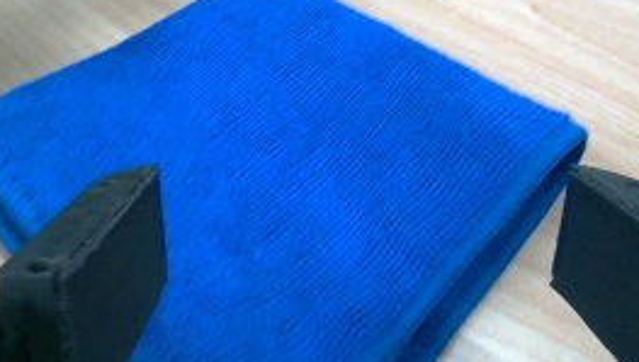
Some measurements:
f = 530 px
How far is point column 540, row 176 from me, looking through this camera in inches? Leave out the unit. 5.7
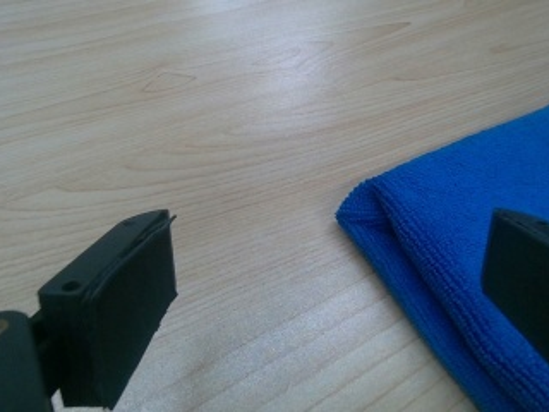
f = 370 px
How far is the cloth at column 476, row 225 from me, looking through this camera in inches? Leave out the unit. 5.6
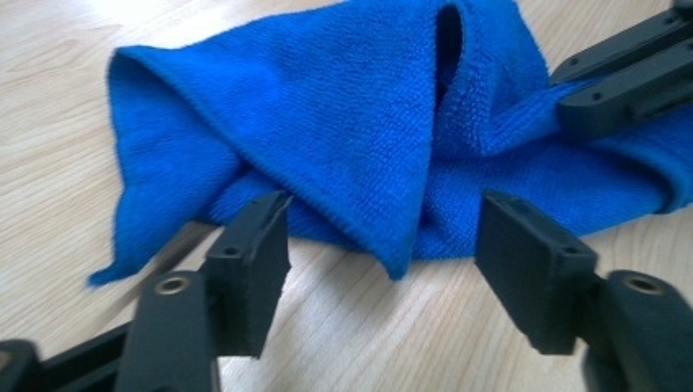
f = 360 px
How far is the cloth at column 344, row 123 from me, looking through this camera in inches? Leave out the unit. 5.0
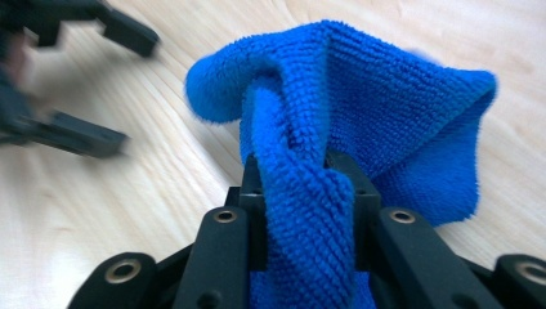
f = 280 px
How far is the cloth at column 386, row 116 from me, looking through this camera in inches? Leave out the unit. 3.8
